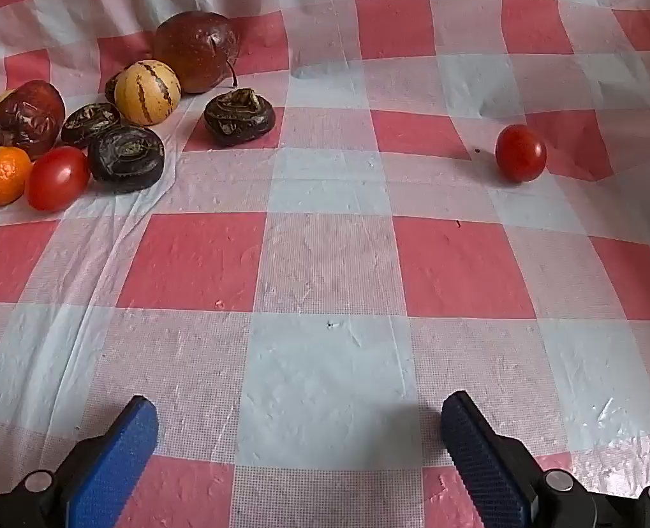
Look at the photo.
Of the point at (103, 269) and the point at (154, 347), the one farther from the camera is the point at (103, 269).
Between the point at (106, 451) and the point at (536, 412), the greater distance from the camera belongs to the point at (536, 412).
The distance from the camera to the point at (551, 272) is sixteen centimetres.
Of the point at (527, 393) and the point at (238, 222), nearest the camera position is the point at (527, 393).
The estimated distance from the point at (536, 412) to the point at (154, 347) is fourteen centimetres.
